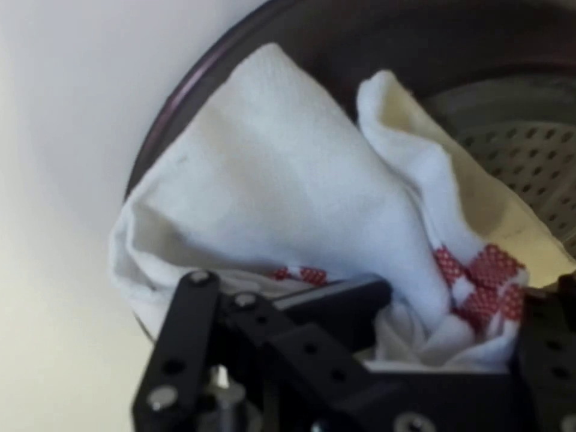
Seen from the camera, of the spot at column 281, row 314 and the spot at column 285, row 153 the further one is the spot at column 285, row 153.
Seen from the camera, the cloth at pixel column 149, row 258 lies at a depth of 138 mm.
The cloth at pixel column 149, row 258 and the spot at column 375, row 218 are 71 mm apart.
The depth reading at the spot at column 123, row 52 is 166 mm.
